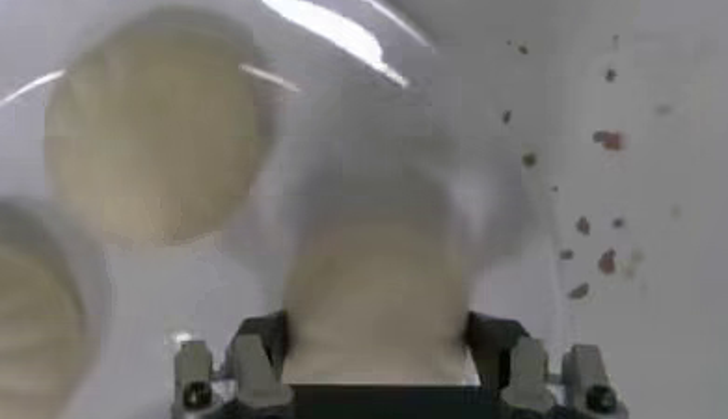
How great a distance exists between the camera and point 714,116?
292mm

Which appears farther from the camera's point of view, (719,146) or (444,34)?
(719,146)

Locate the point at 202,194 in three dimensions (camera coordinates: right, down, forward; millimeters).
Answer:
(-58, -5, 220)

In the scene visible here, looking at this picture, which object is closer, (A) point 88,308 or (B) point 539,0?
(A) point 88,308

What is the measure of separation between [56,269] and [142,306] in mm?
36

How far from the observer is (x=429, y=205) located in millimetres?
261

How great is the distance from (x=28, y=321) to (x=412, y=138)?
158mm

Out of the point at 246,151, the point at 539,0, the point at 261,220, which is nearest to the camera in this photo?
the point at 246,151

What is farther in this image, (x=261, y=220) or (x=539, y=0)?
(x=539, y=0)

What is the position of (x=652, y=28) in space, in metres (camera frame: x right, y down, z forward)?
(0.134, -0.084, 0.285)

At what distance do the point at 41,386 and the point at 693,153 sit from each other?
29.0cm

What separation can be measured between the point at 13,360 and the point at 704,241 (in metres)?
0.29

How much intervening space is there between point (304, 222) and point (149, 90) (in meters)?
0.08

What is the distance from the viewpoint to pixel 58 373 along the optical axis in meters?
0.22

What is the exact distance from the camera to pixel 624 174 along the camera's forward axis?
0.931 feet

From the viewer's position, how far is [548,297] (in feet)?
0.88

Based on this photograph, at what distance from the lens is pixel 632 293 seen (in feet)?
0.94

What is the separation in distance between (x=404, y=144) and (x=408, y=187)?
0.71 inches

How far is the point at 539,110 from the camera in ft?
0.90

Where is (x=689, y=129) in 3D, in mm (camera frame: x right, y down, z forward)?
(152, -38, 290)

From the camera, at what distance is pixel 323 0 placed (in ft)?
0.79

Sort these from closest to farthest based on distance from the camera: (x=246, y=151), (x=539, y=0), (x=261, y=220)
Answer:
(x=246, y=151)
(x=261, y=220)
(x=539, y=0)

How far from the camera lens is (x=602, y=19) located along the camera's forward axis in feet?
0.92
